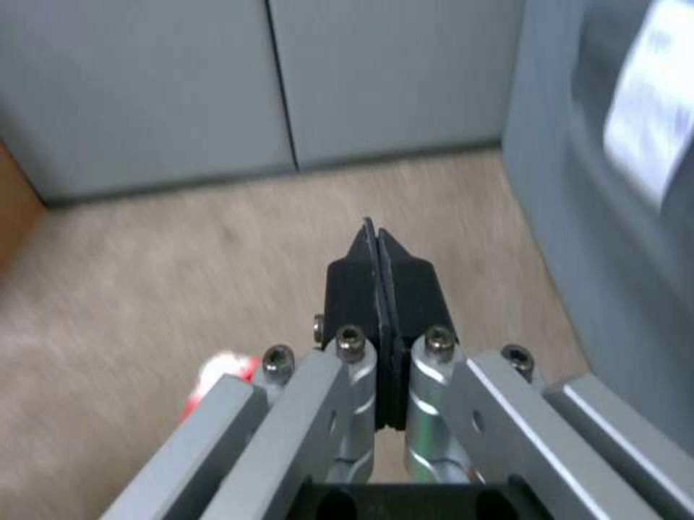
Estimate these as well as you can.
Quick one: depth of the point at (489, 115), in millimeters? The distance between the lens and the point at (489, 115) is 659 millimeters.
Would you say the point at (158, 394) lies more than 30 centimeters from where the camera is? yes
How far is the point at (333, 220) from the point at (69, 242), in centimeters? The segment joining the point at (333, 220) and the point at (69, 242) has a length of 50 centimeters.
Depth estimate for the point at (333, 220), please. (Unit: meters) The depth of the point at (333, 220) is 0.60 meters.
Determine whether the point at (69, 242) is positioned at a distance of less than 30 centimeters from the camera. no
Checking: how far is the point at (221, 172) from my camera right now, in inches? In camera coordinates, the point at (221, 172) has a depth of 28 inches.
